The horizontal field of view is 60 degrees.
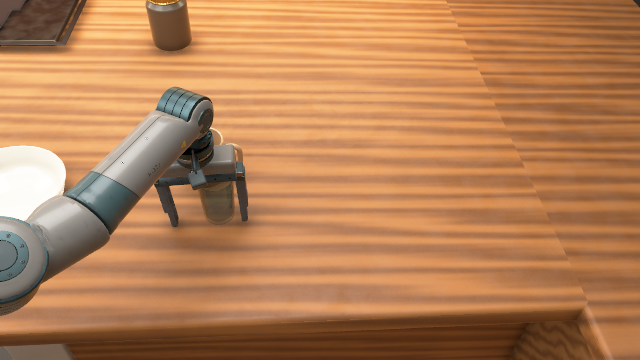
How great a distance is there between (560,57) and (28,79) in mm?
1391

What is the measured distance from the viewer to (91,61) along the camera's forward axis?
1424 mm

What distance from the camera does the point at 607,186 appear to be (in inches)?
45.70

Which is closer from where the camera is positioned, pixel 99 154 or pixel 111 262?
pixel 111 262

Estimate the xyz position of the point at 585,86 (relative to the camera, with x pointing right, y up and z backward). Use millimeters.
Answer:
(683, 241, -1416)

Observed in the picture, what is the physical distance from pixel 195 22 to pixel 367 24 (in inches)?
19.51

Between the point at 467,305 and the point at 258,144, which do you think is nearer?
the point at 467,305

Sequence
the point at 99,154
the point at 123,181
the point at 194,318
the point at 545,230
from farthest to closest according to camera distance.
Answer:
the point at 99,154 > the point at 545,230 > the point at 194,318 > the point at 123,181

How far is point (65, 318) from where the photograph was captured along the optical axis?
90.3cm

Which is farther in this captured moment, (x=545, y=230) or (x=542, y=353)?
(x=542, y=353)

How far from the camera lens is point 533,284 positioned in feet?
3.215

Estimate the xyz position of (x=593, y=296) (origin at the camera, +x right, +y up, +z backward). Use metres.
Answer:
(0.480, -0.205, -0.966)

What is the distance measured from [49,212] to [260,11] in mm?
1122

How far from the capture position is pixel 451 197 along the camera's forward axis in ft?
3.687

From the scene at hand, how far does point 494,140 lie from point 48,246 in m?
0.954

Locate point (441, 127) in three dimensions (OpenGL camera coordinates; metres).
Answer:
(0.283, 0.122, -1.281)

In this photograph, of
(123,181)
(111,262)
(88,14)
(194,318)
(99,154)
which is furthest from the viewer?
(88,14)

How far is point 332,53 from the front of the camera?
1.487m

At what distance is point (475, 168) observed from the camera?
1.187m

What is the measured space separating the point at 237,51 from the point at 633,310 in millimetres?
1089

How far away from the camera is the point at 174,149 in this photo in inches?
31.20

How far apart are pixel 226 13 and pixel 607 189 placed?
43.97 inches

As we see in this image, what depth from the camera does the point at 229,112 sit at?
129.5 cm
